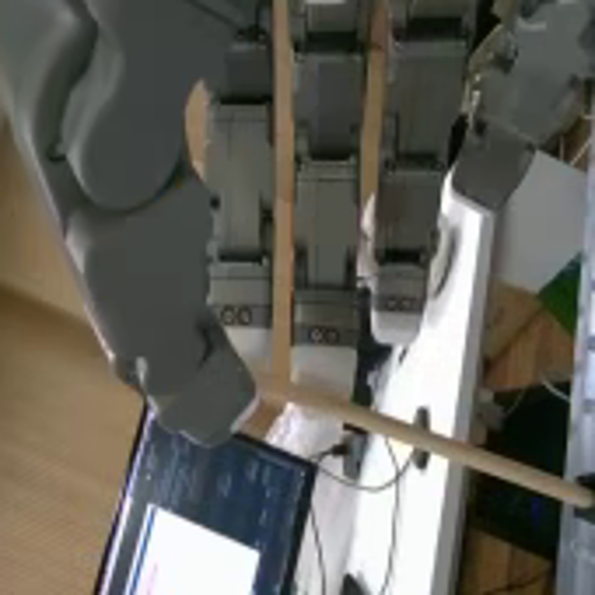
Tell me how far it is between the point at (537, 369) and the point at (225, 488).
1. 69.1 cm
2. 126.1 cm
2

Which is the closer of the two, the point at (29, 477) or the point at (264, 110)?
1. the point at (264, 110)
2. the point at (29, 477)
1

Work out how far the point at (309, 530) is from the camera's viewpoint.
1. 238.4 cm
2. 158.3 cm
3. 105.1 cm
3

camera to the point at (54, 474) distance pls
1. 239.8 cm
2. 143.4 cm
1

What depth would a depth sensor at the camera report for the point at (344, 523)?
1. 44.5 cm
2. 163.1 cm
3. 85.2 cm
3

